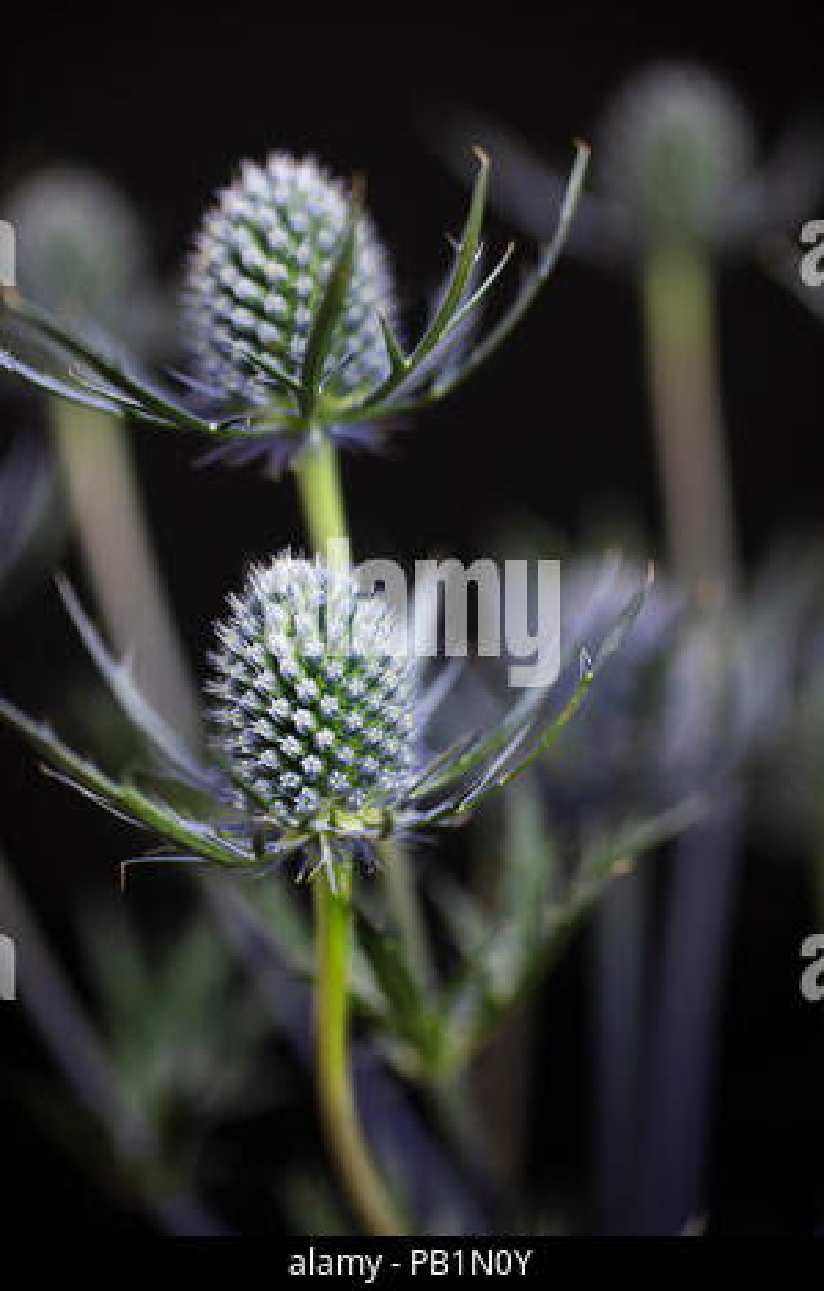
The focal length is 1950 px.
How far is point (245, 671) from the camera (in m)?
0.148
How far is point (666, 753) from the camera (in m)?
0.201
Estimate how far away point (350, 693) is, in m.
0.147
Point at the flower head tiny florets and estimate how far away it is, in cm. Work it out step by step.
Position in the image: (314, 696)
Edges: (287, 556), (336, 830)
Size in the image = √((336 - 287)² + (830 - 556)²) = 278 px
Actual size ≈ 2.1 cm
Distance from the camera = focal length × actual size / size in the image = 1950 × 2.1 / 278 = 14.7 cm
